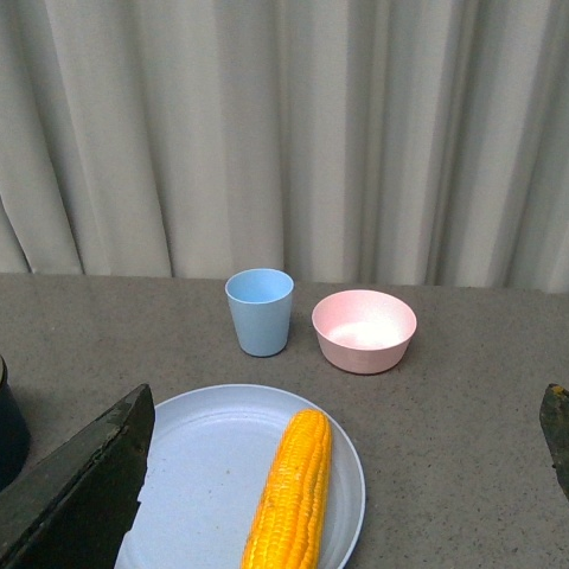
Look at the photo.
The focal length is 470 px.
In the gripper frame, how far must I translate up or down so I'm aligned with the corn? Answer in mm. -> down: 227
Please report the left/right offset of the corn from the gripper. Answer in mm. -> left: 13
